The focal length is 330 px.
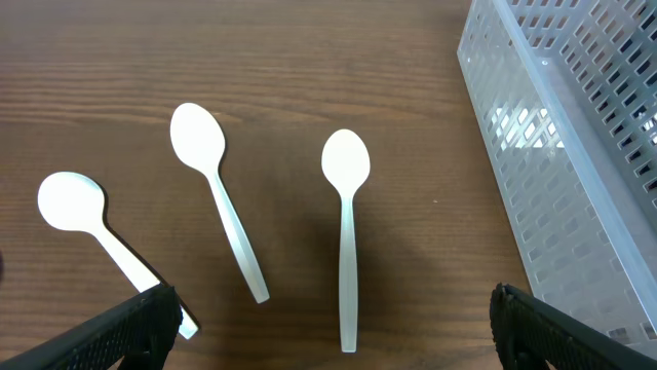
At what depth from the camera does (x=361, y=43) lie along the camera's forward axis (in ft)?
1.138

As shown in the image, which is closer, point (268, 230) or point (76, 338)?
point (76, 338)

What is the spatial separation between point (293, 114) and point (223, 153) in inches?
2.71

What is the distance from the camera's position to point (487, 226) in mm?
237

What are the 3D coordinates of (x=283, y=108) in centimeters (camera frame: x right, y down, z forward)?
(-4.1, -6.8, 29.2)

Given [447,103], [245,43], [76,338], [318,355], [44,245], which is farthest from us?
[245,43]

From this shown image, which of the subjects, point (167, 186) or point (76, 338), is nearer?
point (76, 338)

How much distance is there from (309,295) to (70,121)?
0.809 ft

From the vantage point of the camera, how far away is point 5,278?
0.205 metres

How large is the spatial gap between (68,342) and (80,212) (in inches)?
8.09

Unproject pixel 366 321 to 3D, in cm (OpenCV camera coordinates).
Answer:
(2.2, 8.1, 20.0)

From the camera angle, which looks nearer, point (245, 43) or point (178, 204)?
point (178, 204)

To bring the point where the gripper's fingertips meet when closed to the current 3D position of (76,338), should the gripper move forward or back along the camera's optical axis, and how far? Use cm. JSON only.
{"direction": "back", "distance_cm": 3.1}

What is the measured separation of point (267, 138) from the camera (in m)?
0.273

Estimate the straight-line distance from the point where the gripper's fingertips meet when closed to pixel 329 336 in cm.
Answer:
11.3

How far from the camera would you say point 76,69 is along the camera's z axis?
310 mm

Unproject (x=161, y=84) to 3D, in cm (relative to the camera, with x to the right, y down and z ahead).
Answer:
(-15.4, -9.2, 30.3)

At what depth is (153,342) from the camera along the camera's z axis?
3.35 inches

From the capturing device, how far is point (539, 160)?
0.198 m

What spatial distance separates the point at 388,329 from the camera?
198 mm

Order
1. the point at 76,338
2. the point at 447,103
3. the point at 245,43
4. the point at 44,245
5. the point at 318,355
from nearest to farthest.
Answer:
the point at 76,338 → the point at 318,355 → the point at 44,245 → the point at 447,103 → the point at 245,43

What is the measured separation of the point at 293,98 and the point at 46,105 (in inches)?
8.32

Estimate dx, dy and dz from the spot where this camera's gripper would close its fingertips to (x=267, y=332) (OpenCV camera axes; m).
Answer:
(-0.036, 0.052, 0.099)

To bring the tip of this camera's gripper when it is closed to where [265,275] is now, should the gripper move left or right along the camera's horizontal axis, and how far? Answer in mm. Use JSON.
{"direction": "left", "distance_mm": 41}

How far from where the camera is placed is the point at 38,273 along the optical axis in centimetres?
20.7

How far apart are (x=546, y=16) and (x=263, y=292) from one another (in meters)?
0.352

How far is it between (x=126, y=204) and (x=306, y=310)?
148 millimetres
